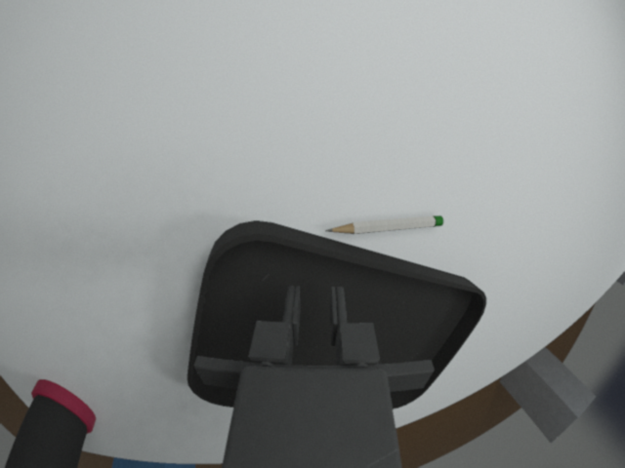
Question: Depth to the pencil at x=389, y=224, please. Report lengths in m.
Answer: ~0.166 m

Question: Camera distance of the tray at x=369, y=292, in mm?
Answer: ~189 mm

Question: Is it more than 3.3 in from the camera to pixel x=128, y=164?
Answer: yes

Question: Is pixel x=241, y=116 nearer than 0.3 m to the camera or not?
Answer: yes

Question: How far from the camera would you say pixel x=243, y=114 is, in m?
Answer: ~0.132 m

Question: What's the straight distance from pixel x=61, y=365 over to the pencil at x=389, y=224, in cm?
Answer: ~33.1 cm

